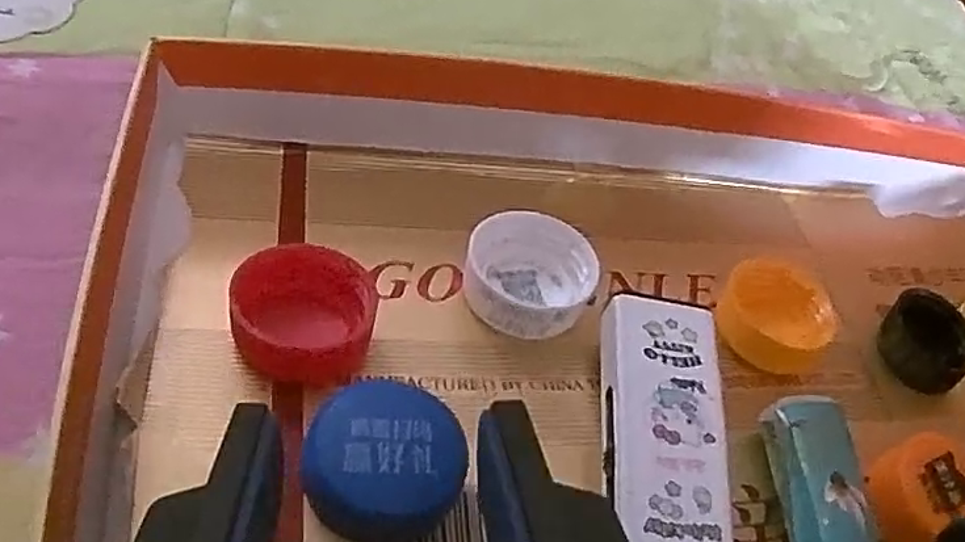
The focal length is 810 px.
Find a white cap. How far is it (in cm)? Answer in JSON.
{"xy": [529, 276], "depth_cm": 17.9}
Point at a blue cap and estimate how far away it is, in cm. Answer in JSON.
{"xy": [385, 470], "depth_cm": 13.5}
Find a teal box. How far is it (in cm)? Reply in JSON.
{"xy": [829, 516], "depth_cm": 14.0}
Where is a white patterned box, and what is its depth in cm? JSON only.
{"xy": [667, 437], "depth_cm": 14.7}
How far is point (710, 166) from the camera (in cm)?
22.1
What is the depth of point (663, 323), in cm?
16.4
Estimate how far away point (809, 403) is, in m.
0.157
